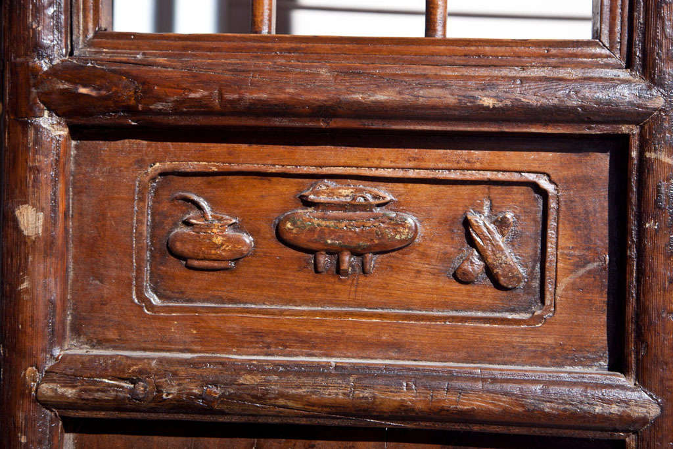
> So how far away from us is the lower wood beam located at (343,390) in this picture, in mm?
514 mm
> In person, which is bigger, the beveled panel border or the carved wooden panel located at (352,295)?
The carved wooden panel
> What distance separates the beveled panel border located at (342,313) from the carved wooden panel located at (352,295), in mm?
15 mm
> What is the distance between the camera and the beveled panel border, in mm?
529 mm
> Looking at this photo, what's the depth of the carved wooden panel located at (352,295), in mm?
531 mm
